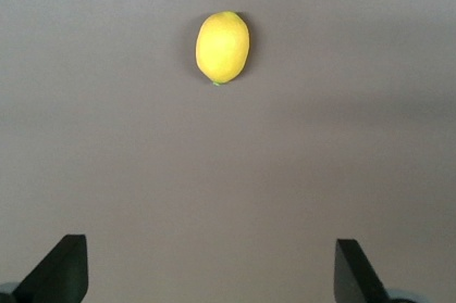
From the lens, the lemon seen at [224, 35] is about 483 mm away.
